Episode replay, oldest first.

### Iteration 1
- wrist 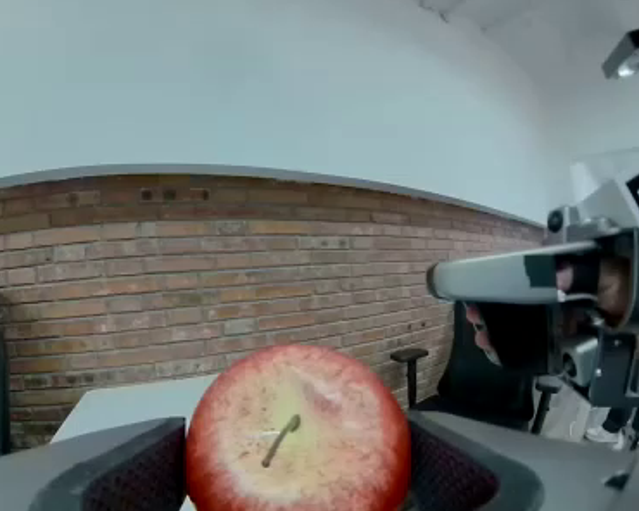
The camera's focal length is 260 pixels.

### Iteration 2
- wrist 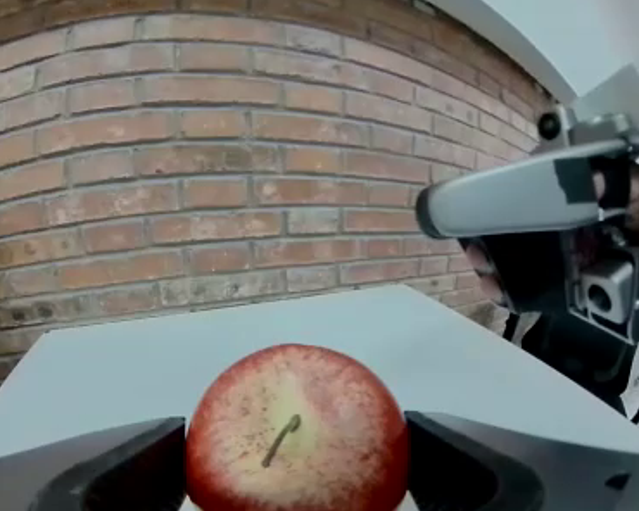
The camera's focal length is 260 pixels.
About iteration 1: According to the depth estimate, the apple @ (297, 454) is 2.1 in from the camera.
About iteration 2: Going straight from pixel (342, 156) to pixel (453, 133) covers 13.1 in.
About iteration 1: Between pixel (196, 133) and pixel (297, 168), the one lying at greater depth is pixel (297, 168).
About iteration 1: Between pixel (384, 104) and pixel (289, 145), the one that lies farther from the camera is pixel (384, 104).
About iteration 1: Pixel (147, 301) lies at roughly 28.3 in from the camera.
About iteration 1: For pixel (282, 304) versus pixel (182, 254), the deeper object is pixel (282, 304).
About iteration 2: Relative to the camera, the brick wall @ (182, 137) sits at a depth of 15.1 in.
